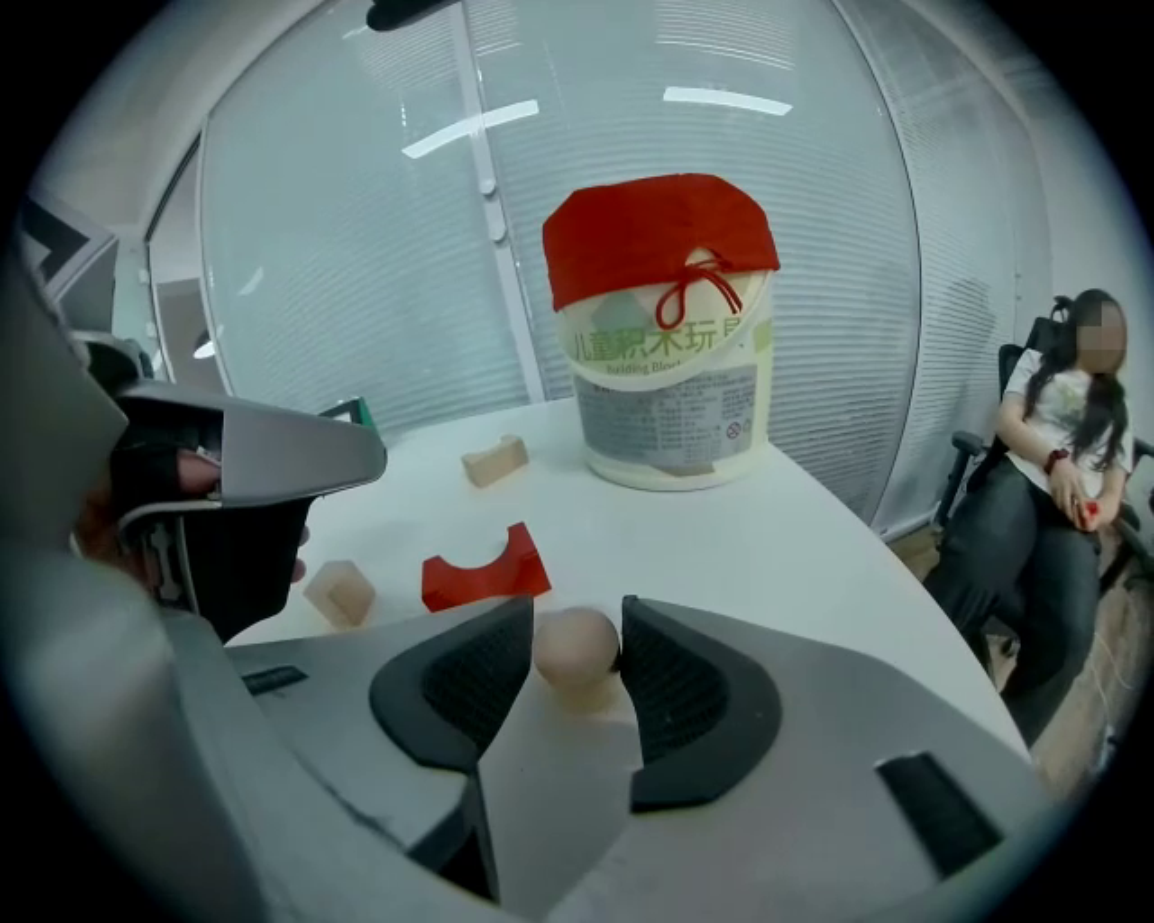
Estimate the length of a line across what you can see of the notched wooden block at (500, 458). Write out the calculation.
True span ≈ 6.6 cm
Endpoints: (465, 475), (525, 447)
Apparent span = √((525 - 465)² + (475 - 447)²) = 66 px
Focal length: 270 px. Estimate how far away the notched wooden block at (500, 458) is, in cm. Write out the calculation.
Distance = focal length · true span / apparent span = 270 · 6.6 / 66 = 27.0 cm
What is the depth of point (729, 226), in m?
0.11
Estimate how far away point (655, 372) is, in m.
0.15
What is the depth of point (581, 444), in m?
0.30
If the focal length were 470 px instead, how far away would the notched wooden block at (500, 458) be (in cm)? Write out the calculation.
Distance = focal length · true span / apparent span = 470 · 6.6 / 66 = 47.0 cm
